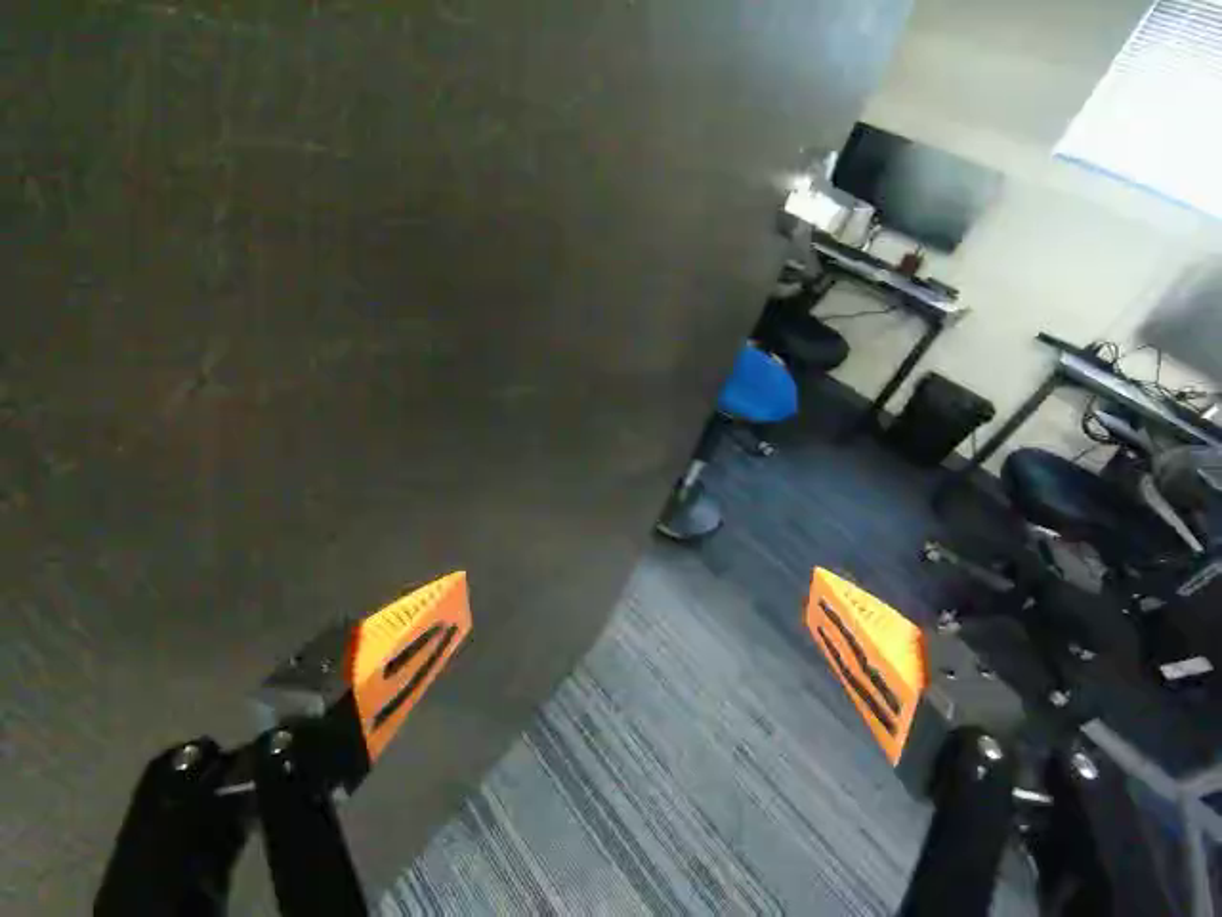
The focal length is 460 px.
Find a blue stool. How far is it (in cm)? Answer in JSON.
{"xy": [760, 392], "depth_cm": 118.0}
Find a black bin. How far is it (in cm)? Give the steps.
Position in the image: (944, 411)
Opposite edges: (908, 403), (963, 440)
Apparent span = sqrt((963 - 908)^2 + (440 - 403)^2) = 66 px
True span ≈ 32.3 cm
Distance from the camera = focal length * true span / apparent span = 460 * 32.3 / 66 = 225.1 cm
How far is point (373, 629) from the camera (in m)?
0.14
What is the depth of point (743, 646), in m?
1.24
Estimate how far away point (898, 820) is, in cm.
100.0
